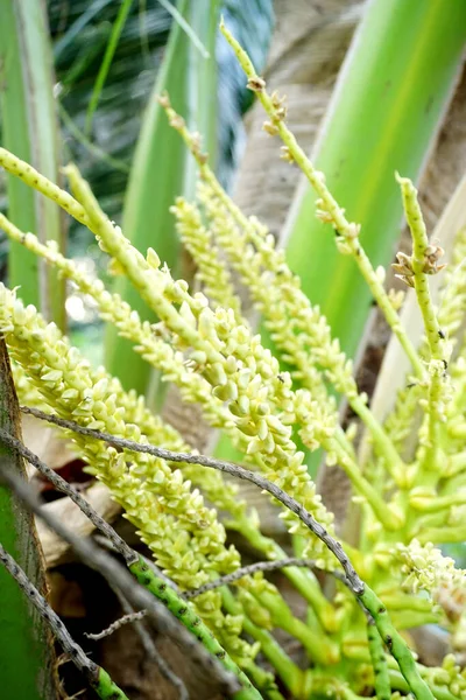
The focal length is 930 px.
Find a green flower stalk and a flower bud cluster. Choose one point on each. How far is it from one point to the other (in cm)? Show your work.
Green flower stalk: at (281, 300), depth ≈ 61.0 cm
Flower bud cluster: at (224, 366), depth ≈ 37.9 cm
Offset in the image plane ≈ 5.3 cm
Depth offset = 61.0 − 37.9 = 23.1 cm
Distance = √(offset in the image plane² + depth offset²) = √(5.3² + 23.1²) = 23.7 cm
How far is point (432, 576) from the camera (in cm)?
42.9
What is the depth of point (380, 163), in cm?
68.3
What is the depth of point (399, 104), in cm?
68.8
